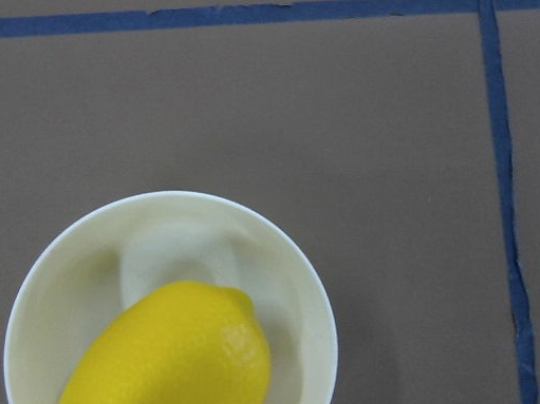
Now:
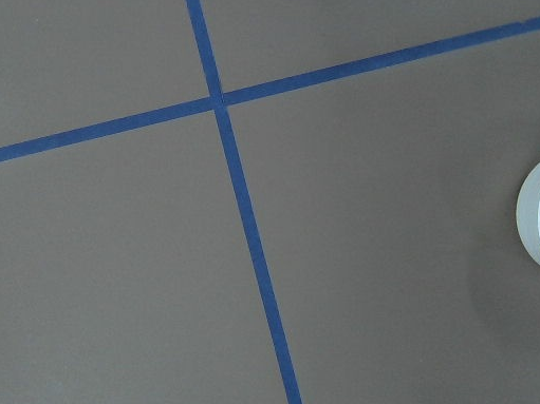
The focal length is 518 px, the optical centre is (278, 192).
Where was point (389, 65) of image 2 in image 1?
out of view
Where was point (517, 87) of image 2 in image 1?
[111, 107]
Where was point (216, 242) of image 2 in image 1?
out of view
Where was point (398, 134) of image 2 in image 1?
out of view
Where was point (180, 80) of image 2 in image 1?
out of view
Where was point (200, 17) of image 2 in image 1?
out of view
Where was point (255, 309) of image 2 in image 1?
out of view
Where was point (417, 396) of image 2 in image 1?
out of view
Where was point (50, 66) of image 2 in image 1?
out of view
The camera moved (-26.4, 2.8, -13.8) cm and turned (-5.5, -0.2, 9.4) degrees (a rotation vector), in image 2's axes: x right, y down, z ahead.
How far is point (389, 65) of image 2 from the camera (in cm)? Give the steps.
In image 1: out of view, so can't triangulate
Depth by eye ~ 38.0 cm
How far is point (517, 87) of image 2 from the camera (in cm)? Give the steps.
In image 1: (111, 107)
Lens distortion: small
Corrected for the turn = (111, 107) rotated by (5.5, 0.2, -9.4) degrees = (94, 84)
Shift in x = 94 - 517 = -423 px
Pixels from centre = 94 - 278 = -184 px
Depth = (focal length * move right - pixels from centre * move ahead) / shift = (518 * (-26.4) - (-184) * (-13.8)) / (-423) = (-13675.2 - 2539.2) / (-423) = -16214.4 / (-423) = 38.3 cm
